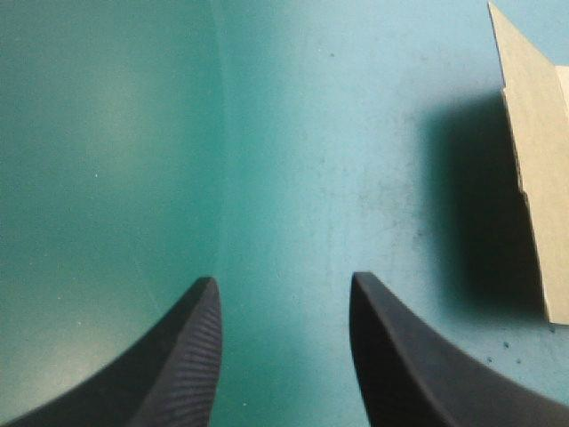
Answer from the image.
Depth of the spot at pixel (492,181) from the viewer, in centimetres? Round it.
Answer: 30
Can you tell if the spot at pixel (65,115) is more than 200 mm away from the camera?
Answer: yes
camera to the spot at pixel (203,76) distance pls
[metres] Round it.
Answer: 0.32
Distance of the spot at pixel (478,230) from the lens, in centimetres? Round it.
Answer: 29
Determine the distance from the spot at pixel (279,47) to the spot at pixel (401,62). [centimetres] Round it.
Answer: 9
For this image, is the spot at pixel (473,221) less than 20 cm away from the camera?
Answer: no
